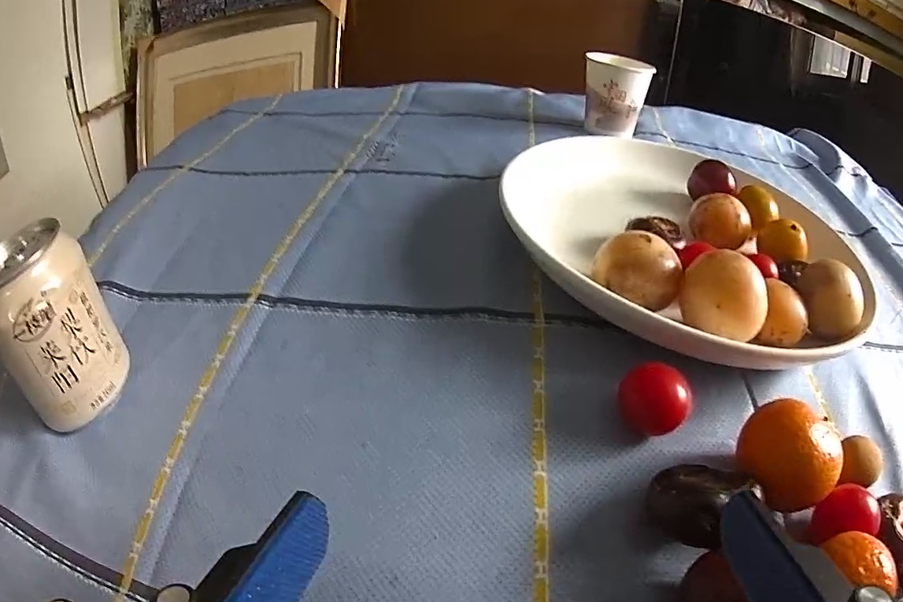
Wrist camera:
Question: Should the camera pan left to bring the red tomato at (655, 399) to the centre of the shot?
Answer: no

Question: Nudging the red tomato at (655, 399) so it sits nearer the image's vertical centre line means moving it which way, right or left?
Answer: left

Question: If the paper cup had to be moved to sit on the centre marker, should it go left or right?
Answer: left

